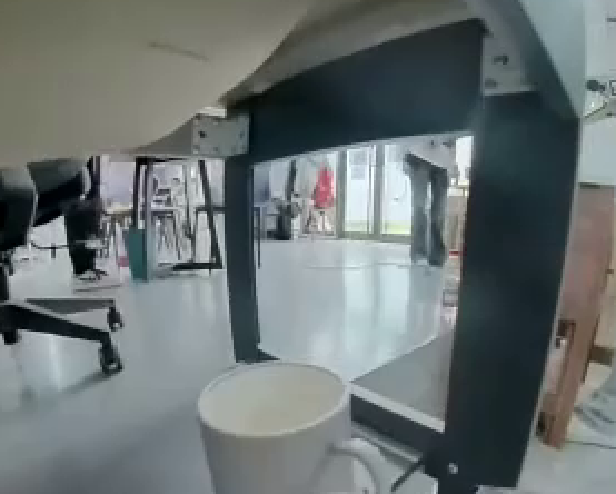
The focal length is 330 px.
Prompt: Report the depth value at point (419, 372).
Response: 78.8 cm.

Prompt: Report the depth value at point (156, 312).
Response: 124.9 cm.

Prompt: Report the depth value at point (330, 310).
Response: 119.1 cm.

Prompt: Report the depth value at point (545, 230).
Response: 15.5 cm.

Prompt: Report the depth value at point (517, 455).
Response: 15.8 cm.

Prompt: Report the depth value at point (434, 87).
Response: 21.4 cm.

